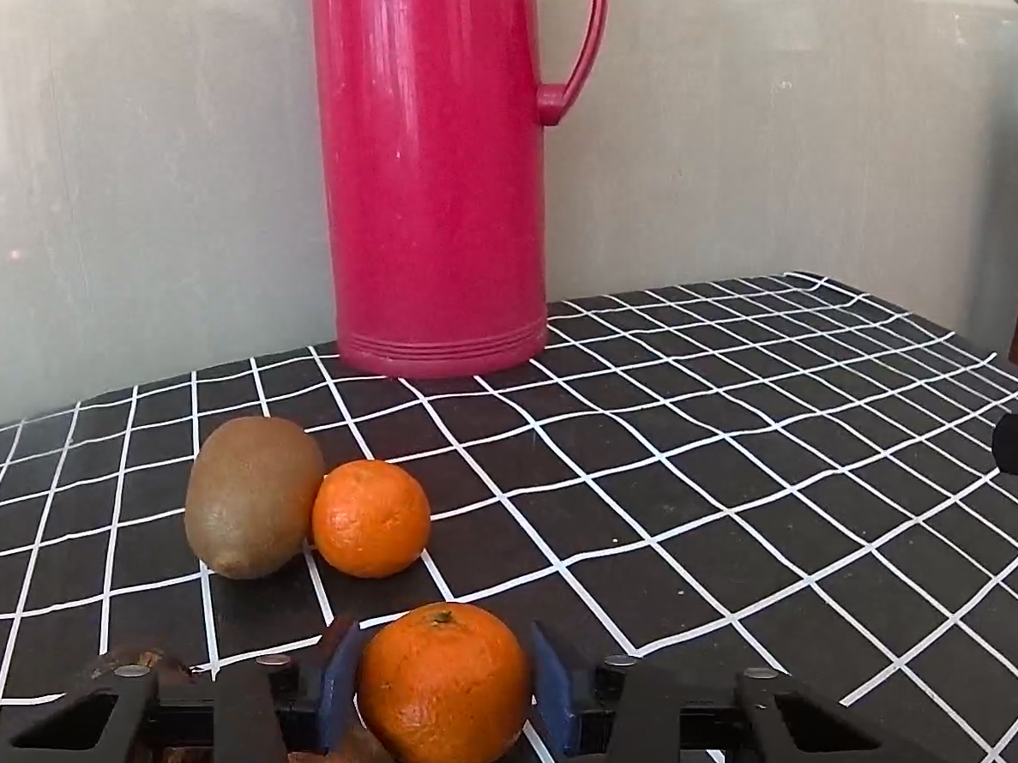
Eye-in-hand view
Robot gripper fingers open to 6 cm: is the orange at (372, 519) too wide to fit between them? Return JSON.
Answer:
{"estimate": false}
How do I get the kiwi at (258, 471) to the location of the orange at (372, 519)? Answer in camera directions: left/right, up/down, forward/back. In centimetres, please. Use signs: + is right and down and forward. Return JSON.
Answer:
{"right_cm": 3.8, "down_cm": 1.5, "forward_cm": -0.2}
